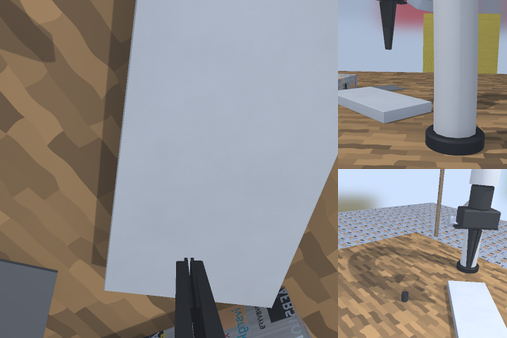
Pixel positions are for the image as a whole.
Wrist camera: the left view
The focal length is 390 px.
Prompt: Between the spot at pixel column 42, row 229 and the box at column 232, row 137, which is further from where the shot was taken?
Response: The spot at pixel column 42, row 229, by depth.

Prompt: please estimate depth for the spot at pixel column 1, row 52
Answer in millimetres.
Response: Depth: 219 millimetres.

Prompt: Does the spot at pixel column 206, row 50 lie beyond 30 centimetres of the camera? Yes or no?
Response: no

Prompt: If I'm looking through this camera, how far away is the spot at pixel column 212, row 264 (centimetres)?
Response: Estimated at 27.3 centimetres.

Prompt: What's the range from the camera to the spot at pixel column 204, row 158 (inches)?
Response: Close to 9.1 inches.

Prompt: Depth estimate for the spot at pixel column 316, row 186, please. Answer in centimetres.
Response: It's about 24.1 centimetres away.

